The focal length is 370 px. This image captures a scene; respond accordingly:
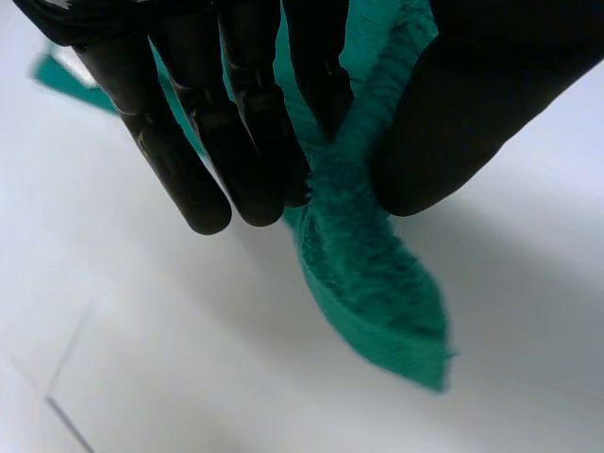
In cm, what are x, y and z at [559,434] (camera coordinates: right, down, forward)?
(13.1, 10.5, 18.7)

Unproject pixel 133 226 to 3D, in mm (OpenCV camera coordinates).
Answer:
(-118, -3, 257)

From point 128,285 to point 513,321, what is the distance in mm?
238

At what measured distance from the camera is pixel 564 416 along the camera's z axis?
18.8cm

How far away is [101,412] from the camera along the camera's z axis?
23.9 centimetres

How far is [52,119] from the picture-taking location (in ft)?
0.94

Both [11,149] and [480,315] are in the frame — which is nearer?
[480,315]

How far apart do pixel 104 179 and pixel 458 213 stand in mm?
242

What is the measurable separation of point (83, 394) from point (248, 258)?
0.473ft

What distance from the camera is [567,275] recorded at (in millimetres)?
198

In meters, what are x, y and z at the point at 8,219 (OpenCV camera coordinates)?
(-0.223, -0.008, 0.278)

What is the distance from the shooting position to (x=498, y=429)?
193 mm

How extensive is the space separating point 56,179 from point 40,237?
0.146ft

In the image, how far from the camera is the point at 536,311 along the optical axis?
197 millimetres

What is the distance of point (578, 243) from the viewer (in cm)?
19.9

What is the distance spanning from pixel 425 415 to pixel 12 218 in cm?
31.6

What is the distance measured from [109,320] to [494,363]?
24.0 centimetres

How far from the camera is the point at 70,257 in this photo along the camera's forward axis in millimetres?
263

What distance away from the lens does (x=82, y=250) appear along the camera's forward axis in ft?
0.86

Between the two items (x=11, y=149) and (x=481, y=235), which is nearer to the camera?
(x=481, y=235)
